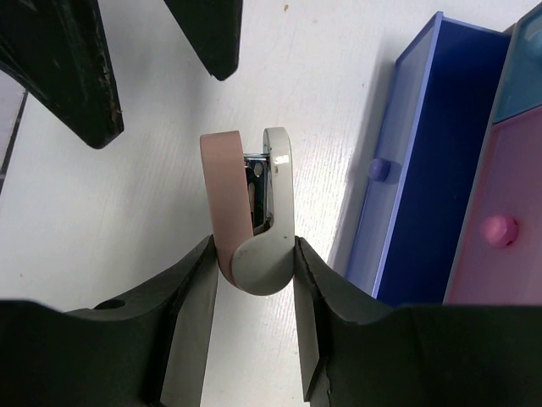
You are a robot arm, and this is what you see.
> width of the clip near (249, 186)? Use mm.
31 mm
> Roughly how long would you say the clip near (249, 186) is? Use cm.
5.6 cm
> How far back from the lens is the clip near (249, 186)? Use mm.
130 mm
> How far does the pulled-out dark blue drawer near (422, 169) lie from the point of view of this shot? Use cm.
30.6 cm
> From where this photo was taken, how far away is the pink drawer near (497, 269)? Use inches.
7.1 in
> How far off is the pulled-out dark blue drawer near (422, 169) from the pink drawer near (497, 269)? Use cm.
14.3 cm
